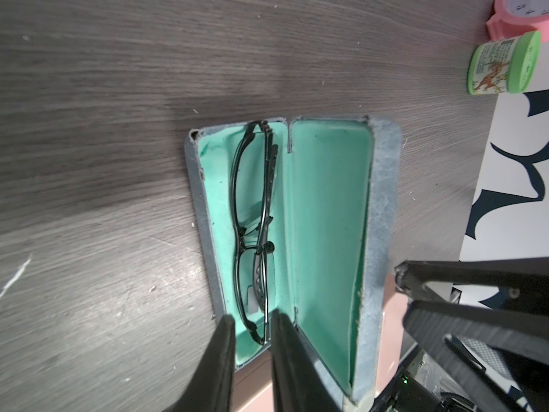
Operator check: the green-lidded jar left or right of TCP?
right
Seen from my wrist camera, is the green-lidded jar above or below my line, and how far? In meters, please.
up: 0.103m
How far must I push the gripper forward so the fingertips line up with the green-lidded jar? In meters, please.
0.277m
